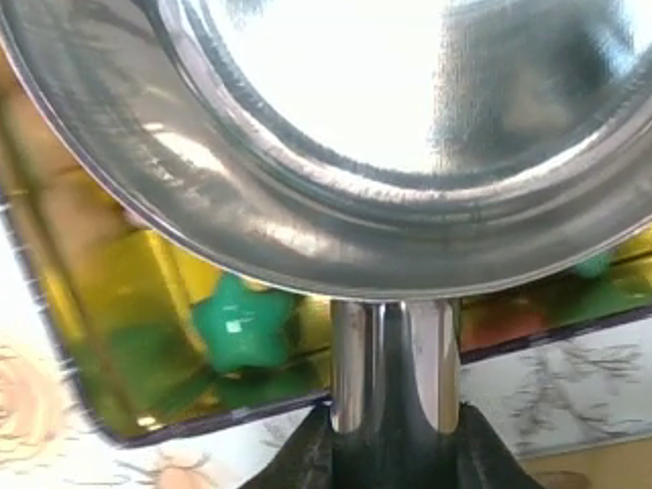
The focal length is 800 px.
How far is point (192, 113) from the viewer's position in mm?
122

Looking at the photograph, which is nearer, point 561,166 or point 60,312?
point 561,166

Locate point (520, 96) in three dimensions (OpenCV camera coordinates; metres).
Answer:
(0.029, -0.022, 0.121)

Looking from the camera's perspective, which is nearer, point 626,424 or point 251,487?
point 251,487

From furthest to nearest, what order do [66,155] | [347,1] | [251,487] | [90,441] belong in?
[90,441] → [66,155] → [347,1] → [251,487]

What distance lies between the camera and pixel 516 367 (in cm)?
17.7

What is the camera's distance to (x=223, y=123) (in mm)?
122

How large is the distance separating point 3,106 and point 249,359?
68mm

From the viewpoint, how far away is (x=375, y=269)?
114mm

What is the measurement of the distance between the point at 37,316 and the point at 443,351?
0.12 meters

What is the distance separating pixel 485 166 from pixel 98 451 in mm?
137

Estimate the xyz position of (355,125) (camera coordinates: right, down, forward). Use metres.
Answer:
(0.005, -0.018, 0.122)

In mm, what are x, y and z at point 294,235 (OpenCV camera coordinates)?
(-4, -1, 118)

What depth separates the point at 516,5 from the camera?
12.5 centimetres

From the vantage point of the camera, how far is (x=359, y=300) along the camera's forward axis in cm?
11.3

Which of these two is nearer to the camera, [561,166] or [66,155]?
[561,166]

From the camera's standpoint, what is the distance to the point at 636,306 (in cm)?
14.0

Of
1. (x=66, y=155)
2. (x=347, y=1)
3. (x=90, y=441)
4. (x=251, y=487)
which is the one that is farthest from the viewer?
(x=90, y=441)

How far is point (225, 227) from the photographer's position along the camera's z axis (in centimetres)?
11.8

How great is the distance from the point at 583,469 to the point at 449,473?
0.07 m

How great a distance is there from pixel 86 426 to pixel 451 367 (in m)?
0.12

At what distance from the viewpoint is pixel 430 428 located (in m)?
0.11

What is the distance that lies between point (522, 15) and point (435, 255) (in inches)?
1.60
